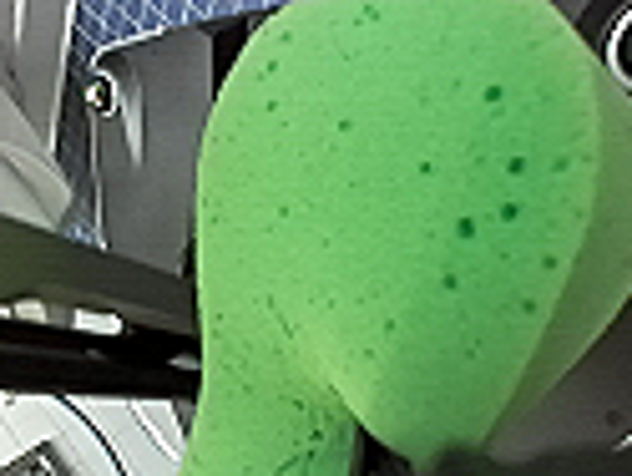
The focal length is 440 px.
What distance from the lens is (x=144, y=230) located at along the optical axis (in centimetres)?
57.1

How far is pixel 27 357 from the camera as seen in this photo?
20.8 cm

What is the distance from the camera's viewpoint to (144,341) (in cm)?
26.0

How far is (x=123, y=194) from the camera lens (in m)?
0.572

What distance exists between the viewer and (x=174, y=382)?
26.5 cm

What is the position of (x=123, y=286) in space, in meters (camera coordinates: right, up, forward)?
(-0.098, -0.024, 0.224)

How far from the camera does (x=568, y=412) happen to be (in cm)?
32.1

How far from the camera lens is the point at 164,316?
24.3cm

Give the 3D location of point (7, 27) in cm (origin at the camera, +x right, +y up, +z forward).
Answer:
(-61.0, 41.5, 87.1)

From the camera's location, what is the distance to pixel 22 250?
0.189 m

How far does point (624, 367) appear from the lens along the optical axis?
0.980ft

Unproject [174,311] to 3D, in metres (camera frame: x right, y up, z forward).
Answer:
(-0.079, -0.041, 0.247)
